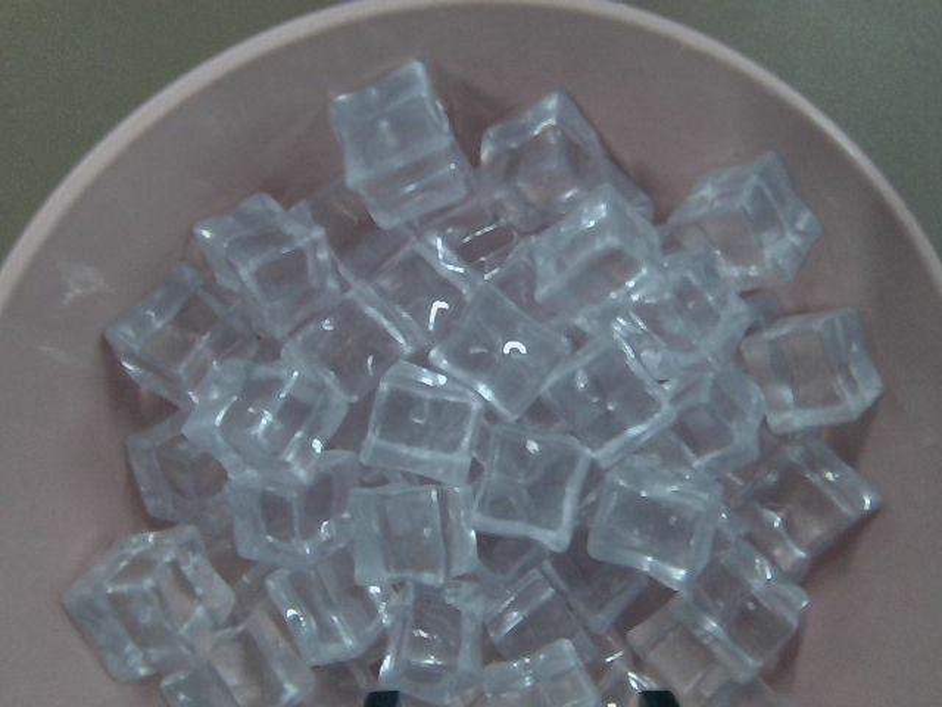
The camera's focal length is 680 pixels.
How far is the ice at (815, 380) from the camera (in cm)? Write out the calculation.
Physical size ≈ 2.7 cm
Edges: (794, 315), (830, 423)
Apparent size = √((830 - 794)² + (423 - 315)²) = 114 px
Distance = focal length · physical size / apparent size = 680 · 2.7 / 114 = 16.1 cm
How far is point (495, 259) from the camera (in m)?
0.166
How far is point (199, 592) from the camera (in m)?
0.149
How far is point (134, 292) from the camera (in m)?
0.140
